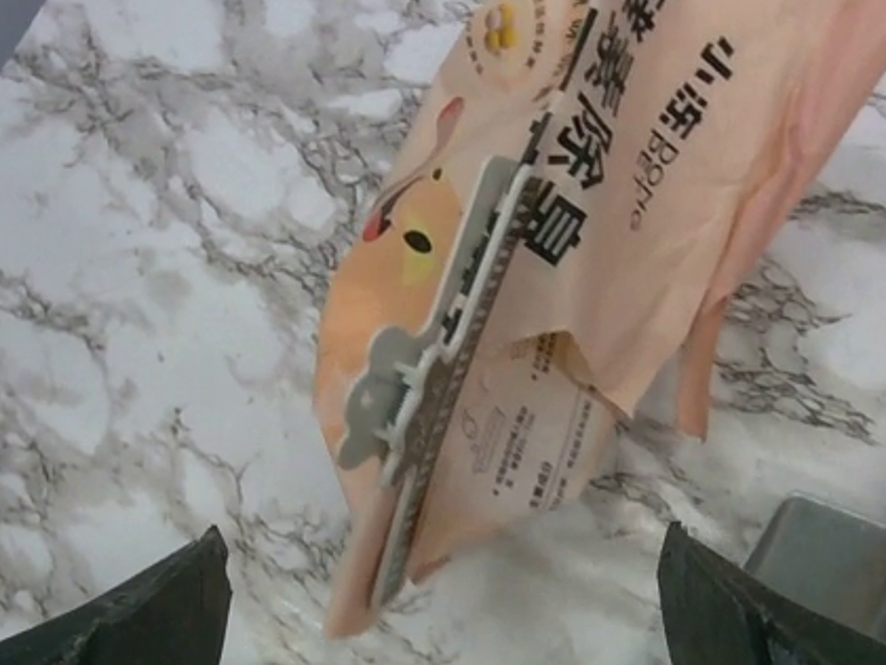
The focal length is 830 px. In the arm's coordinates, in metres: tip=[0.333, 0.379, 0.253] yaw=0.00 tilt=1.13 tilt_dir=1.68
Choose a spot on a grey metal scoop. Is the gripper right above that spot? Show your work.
Grey metal scoop: at (846, 568)
Where the gripper would land: (590, 614)
Offset right in the image ~ 0.104 m
Offset up in the image ~ 0.014 m
Image right, in the arm's axes = (cos(yaw), sin(yaw)) = (cos(0.00), sin(0.00)) = (1.000, 0.000)
Image up, in the arm's axes = (-sin(yaw), cos(yaw)) = (0.000, 1.000)
Move = offset right * image right + offset up * image up = 0.104 * (1.000, 0.000) + 0.014 * (0.000, 1.000) = (0.104, 0.014) m
Target = tip + move = (0.333, 0.379) + (0.104, 0.014) = (0.437, 0.393) m
Distance to move = sqrt(0.104**2 + 0.014**2) = 0.105 m
Lined up (within 0.02 m)? 0.105 >= 0.02, so no
